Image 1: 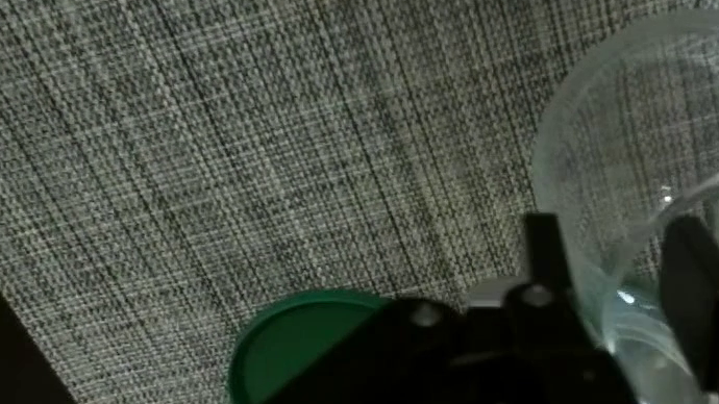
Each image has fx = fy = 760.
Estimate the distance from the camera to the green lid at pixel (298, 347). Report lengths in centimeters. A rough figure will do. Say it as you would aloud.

thirty centimetres

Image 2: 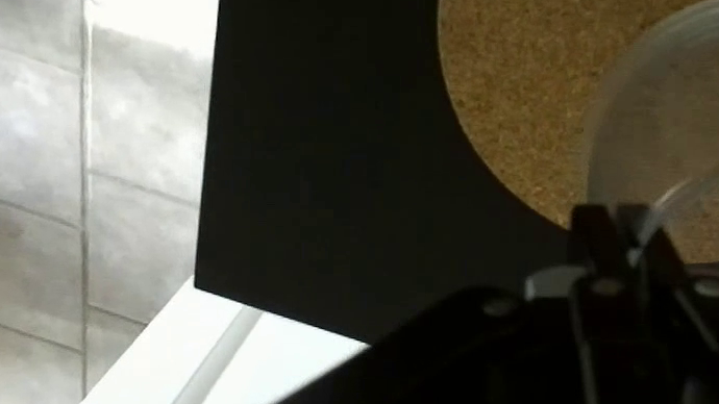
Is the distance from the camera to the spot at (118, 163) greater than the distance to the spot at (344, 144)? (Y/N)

Y

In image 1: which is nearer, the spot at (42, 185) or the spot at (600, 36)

the spot at (600, 36)

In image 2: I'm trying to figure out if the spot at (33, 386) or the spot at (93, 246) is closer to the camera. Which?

the spot at (93, 246)

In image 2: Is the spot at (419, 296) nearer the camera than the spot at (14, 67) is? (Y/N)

Y

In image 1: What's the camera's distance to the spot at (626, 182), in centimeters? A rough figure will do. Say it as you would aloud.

twenty-four centimetres

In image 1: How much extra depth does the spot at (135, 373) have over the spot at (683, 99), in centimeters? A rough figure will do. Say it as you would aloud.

nine centimetres

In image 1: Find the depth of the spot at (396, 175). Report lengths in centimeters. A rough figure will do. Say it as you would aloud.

twenty-seven centimetres

